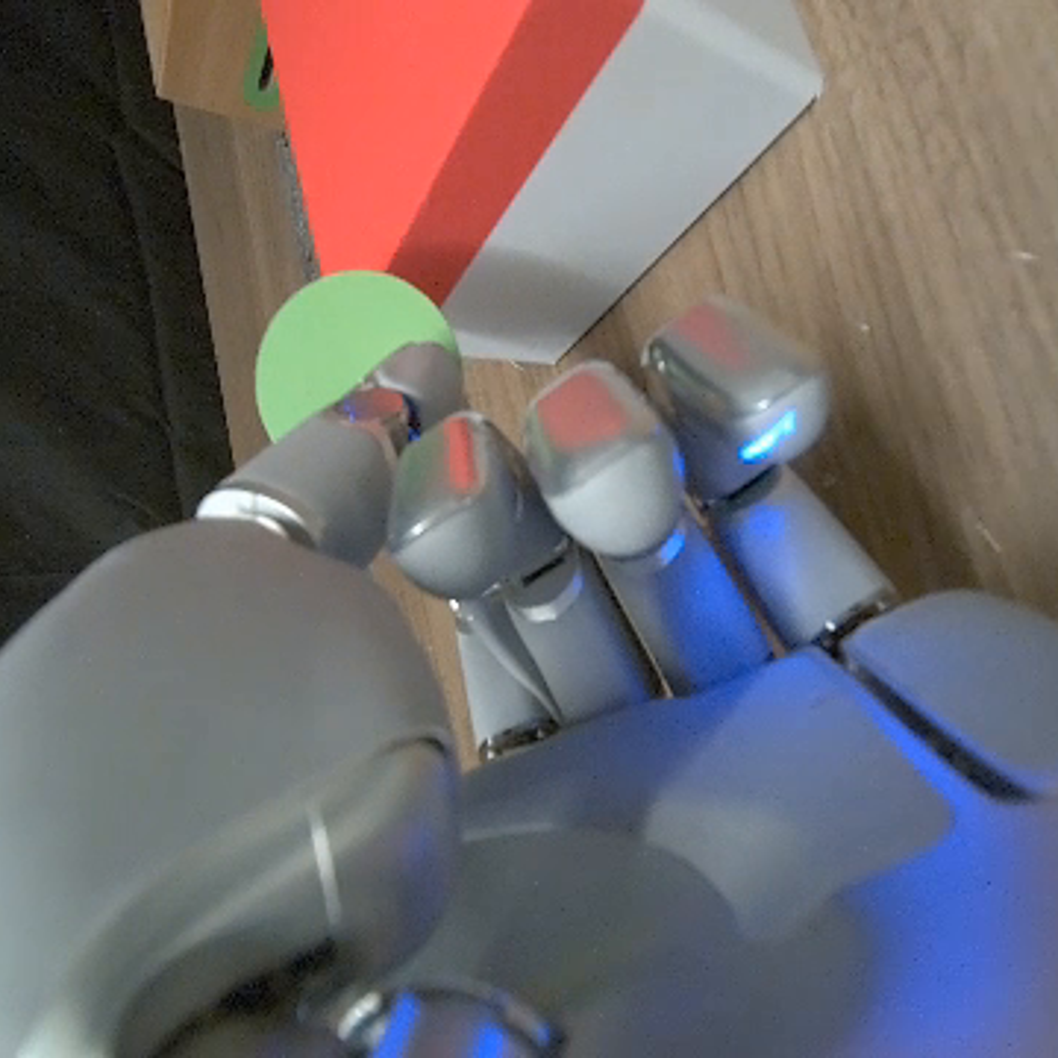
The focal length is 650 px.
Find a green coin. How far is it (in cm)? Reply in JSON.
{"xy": [357, 312], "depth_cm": 12.6}
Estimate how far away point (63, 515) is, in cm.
53.5
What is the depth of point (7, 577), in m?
0.505
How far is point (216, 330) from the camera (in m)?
0.617
